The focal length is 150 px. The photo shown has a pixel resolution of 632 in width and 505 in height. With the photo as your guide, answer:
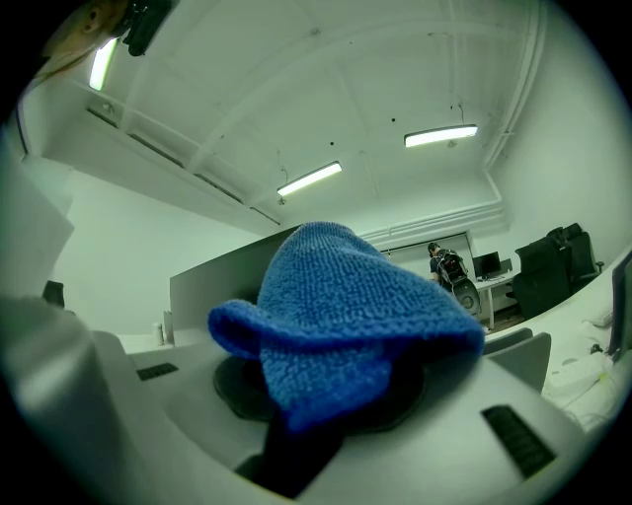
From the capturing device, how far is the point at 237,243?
277.0cm

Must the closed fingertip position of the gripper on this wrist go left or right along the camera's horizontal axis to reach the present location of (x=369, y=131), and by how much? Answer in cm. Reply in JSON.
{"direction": "right", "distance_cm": 80.6}

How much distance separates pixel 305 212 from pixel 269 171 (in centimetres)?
152.1

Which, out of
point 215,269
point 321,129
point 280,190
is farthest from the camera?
point 280,190

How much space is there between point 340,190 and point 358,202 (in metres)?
0.503

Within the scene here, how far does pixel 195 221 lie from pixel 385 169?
12.037 feet

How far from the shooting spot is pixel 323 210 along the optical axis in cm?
368.2

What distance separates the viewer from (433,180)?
2471 mm

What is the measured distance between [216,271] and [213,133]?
2.657m

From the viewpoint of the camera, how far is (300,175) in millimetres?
2846

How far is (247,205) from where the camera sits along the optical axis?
3.276 metres

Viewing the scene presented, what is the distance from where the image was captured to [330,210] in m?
3.585

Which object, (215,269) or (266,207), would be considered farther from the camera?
(266,207)

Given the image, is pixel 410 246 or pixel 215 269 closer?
pixel 215 269

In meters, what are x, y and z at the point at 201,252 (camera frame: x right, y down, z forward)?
(-1.926, 0.017, 2.063)

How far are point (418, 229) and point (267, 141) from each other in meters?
3.077

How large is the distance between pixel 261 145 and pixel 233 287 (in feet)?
9.227

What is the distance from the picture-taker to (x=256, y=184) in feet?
9.827

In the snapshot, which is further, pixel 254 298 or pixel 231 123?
pixel 231 123

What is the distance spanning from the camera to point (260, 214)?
3.726 meters

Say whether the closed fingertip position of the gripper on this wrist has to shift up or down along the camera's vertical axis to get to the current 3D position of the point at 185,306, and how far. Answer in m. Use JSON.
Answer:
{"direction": "down", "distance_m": 0.074}

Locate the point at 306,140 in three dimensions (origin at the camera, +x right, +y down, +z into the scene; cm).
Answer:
(-22.8, -182.8, 213.9)

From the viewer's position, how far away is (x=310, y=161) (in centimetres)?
255.3

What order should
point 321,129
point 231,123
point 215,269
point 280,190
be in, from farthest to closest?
point 280,190, point 321,129, point 231,123, point 215,269

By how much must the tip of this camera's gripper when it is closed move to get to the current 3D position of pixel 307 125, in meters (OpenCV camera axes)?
(-0.188, -1.965, 1.778)

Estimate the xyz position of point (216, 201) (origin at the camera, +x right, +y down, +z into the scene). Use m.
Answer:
(-2.130, -1.015, 2.637)

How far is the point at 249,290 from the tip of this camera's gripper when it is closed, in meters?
0.086
